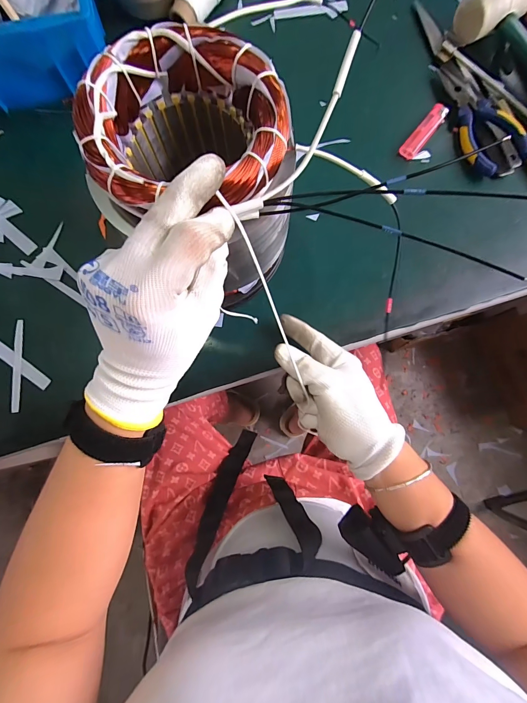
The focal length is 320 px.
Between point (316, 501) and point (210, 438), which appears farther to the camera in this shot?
point (210, 438)

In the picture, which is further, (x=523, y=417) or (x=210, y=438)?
(x=523, y=417)

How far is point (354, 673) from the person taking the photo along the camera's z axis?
0.629 feet

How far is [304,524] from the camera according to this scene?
0.362 meters

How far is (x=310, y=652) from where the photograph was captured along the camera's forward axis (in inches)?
8.07

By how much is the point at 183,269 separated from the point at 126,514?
200mm

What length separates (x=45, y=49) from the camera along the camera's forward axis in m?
0.353

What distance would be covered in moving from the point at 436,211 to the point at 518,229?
0.093 metres

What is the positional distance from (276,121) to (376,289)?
0.205 meters

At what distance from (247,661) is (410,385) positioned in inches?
40.54

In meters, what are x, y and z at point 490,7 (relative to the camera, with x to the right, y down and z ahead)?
(0.266, -0.404, 0.380)

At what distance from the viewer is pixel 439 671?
7.45 inches

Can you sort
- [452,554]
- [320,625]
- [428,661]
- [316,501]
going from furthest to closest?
[316,501], [452,554], [320,625], [428,661]

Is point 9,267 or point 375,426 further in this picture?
point 9,267

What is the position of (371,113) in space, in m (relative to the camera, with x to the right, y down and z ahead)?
(0.134, -0.296, 0.401)

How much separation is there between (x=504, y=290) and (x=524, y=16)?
35.8 cm

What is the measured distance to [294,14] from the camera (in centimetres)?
43.8

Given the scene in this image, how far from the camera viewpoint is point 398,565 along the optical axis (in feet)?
1.044

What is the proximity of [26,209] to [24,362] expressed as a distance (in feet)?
0.596

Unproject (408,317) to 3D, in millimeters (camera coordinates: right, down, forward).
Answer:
(160, -37, 356)

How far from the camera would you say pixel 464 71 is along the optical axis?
1.343 feet

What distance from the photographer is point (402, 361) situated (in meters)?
1.101

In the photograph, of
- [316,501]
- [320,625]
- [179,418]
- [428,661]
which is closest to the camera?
[428,661]
